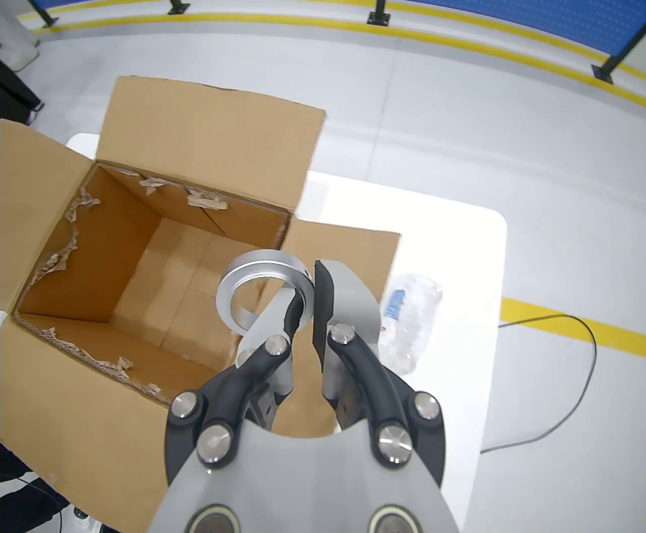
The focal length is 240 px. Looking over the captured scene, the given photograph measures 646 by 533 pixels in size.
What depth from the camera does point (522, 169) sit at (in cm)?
115.3

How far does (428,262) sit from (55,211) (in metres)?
0.548

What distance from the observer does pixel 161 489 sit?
206 mm

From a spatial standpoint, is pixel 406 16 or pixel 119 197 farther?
pixel 406 16

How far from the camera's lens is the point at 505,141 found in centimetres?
121.6

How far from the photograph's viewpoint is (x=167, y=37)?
1643mm

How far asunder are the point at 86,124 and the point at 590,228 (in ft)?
9.119

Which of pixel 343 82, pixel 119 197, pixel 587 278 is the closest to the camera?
pixel 119 197

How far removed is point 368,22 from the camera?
59.30 inches

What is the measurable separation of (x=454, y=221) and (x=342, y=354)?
1.461 ft

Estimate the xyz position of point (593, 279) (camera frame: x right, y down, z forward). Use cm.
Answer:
(114.4, 6.8, 96.8)

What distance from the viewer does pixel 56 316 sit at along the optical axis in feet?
1.062

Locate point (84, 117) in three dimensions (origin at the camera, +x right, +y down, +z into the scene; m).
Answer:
(-1.490, -0.911, 1.390)

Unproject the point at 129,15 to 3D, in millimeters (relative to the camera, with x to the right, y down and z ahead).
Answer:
(-1514, -1942, 1669)

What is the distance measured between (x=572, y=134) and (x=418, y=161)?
35.51 inches

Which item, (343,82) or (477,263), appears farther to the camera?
(343,82)

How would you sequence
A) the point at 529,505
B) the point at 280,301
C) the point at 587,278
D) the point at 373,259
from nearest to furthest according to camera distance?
the point at 280,301, the point at 373,259, the point at 529,505, the point at 587,278

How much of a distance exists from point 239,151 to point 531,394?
1187mm

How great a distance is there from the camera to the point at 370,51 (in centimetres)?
148.8

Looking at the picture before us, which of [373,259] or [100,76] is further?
[100,76]

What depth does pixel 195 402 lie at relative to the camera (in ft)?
0.228

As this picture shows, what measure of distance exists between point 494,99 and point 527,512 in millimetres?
1882

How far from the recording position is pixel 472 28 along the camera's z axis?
1.397 m
